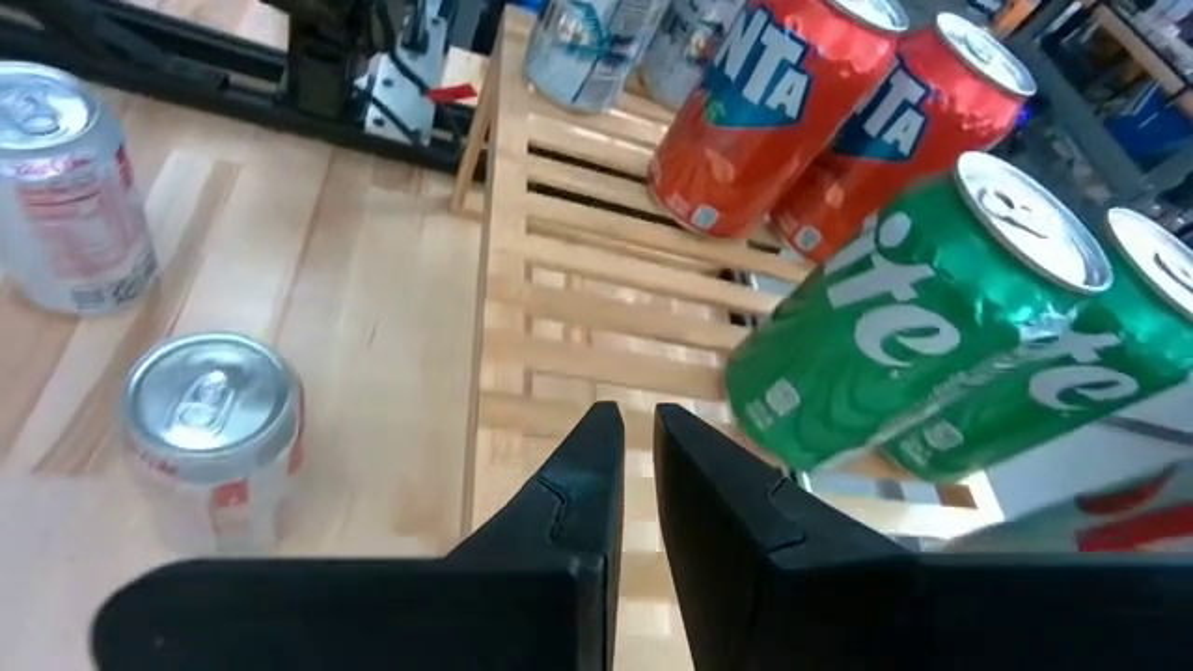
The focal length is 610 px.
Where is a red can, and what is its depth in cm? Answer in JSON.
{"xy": [806, 54], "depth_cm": 22.9}
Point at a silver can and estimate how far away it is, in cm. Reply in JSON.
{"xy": [81, 260], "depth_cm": 29.8}
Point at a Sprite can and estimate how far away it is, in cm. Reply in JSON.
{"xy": [972, 269], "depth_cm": 16.4}
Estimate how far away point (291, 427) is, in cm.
23.8
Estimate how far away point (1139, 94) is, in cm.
273.3
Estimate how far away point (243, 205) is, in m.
0.413
